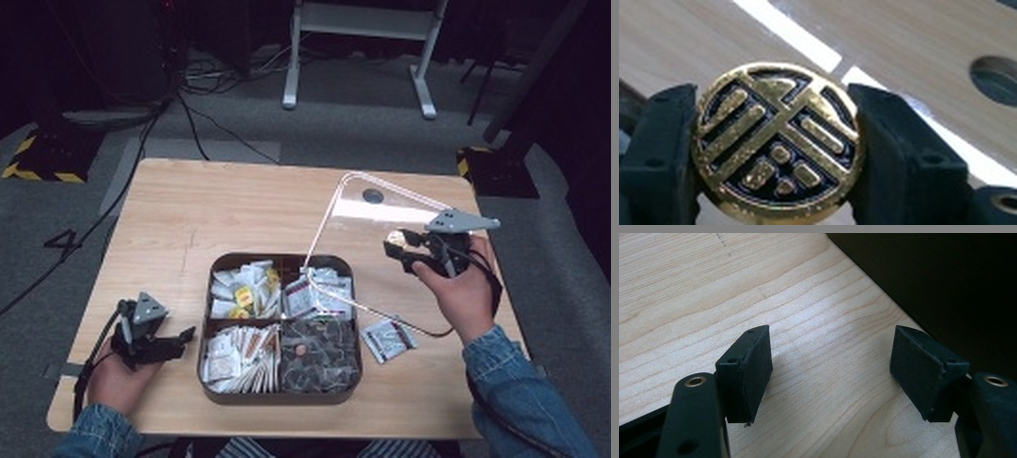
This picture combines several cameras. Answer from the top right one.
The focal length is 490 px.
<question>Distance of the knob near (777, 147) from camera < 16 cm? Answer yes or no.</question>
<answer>yes</answer>
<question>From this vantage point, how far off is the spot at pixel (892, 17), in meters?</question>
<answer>Looks like 0.402 m.</answer>
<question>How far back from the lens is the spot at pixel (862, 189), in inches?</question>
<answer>It's roughly 3.7 in from the lens.</answer>
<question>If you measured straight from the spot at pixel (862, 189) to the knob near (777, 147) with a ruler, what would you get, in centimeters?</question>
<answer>1.8 cm</answer>
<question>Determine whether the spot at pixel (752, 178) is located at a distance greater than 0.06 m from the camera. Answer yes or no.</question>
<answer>yes</answer>
